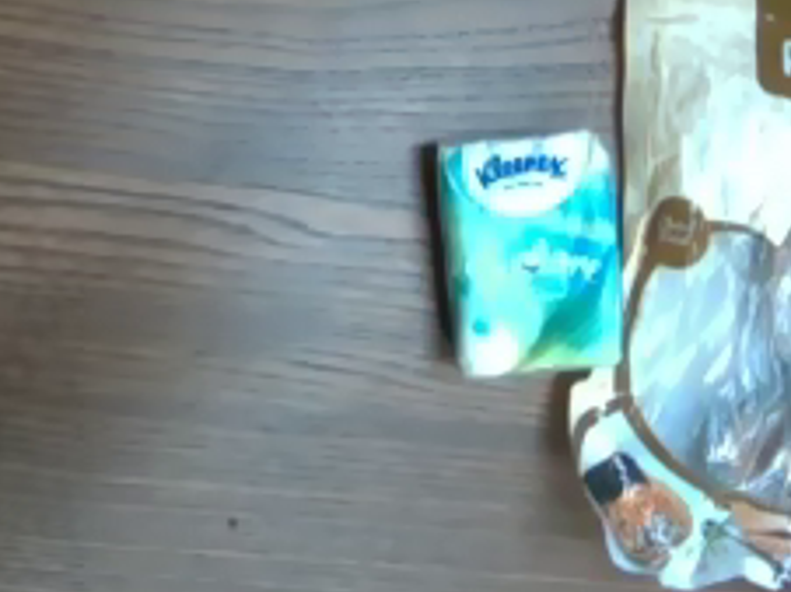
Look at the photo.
### If the small Kleenex pack at (x=530, y=253) slid sideways at a constant speed, which way, left or right, would get it out of the photo sooner?
A) left B) right
B) right

### In the picture, is moving to the small Kleenex pack at (x=530, y=253) from the centre a move towards or away from the right edge?
A) away from B) towards
B) towards

